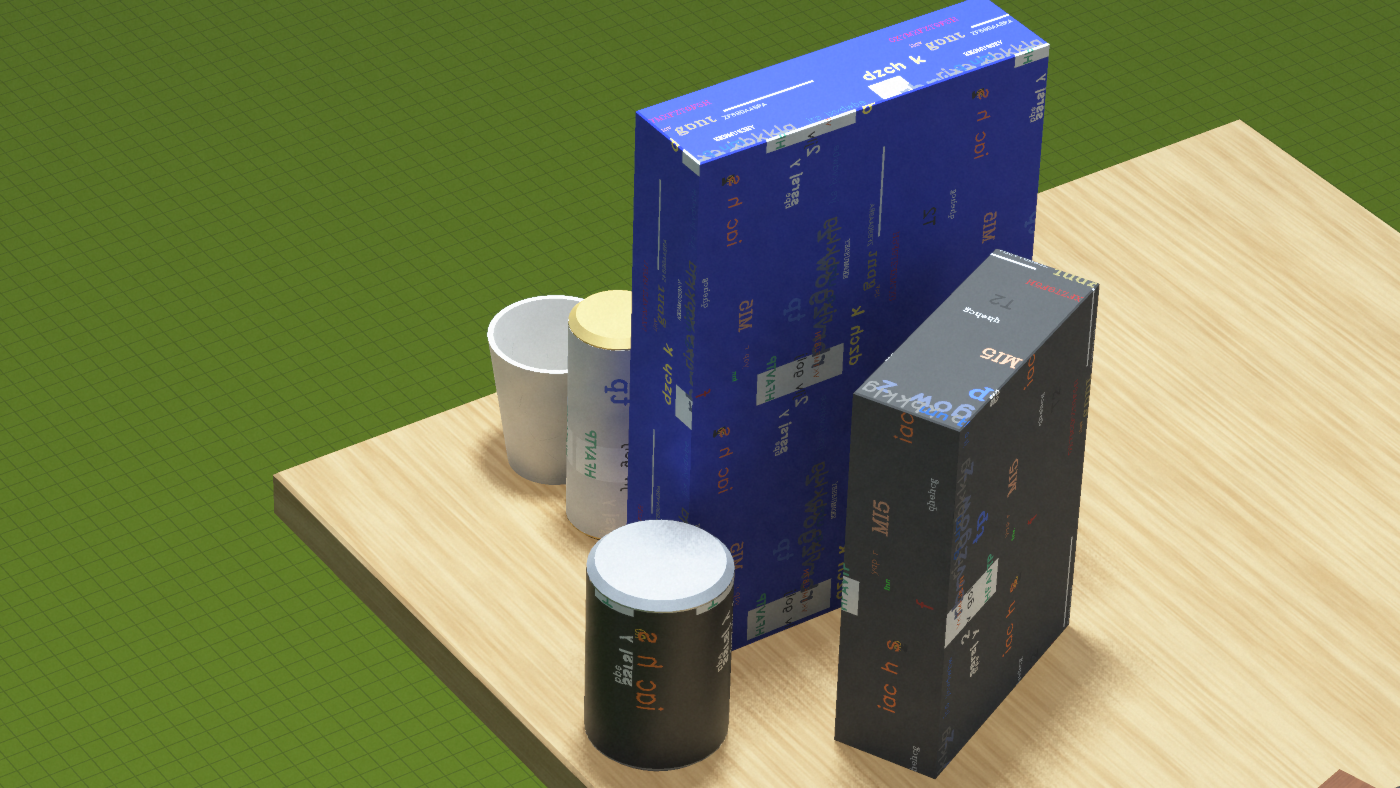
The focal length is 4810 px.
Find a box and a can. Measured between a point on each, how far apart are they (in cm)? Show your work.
Box: pixel (963, 510), depth ≈ 234.9 cm
Can: pixel (658, 644), depth ≈ 238.5 cm
Gap across the image ≈ 16.4 cm
Depth gap = 238.5 − 234.9 = 3.6 cm
Total distance = √(gap across the image² + depth gap²) = √(16.4² + 3.6²) = 16.8 cm
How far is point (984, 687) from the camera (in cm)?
245.8
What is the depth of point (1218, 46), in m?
4.850
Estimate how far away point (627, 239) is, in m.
4.537
